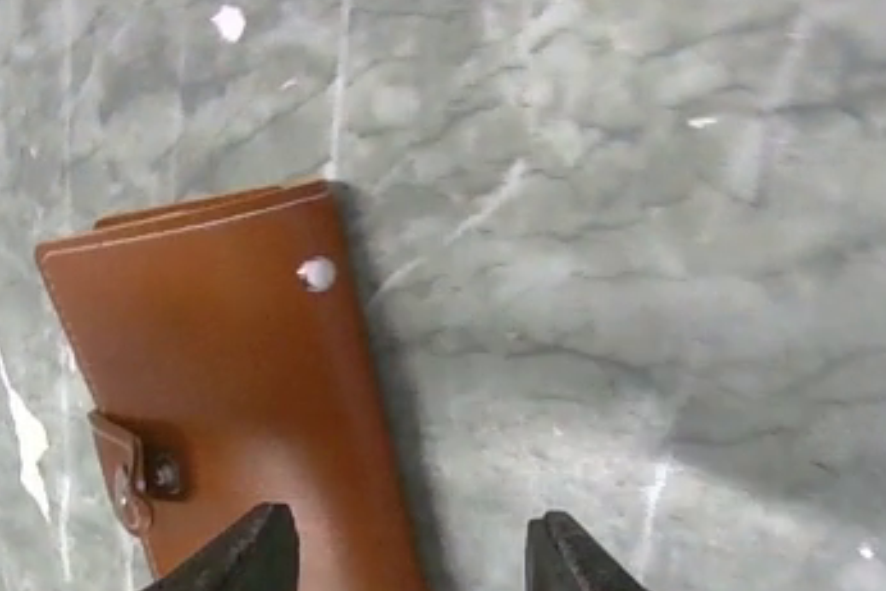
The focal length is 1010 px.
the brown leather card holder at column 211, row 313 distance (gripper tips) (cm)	6.5
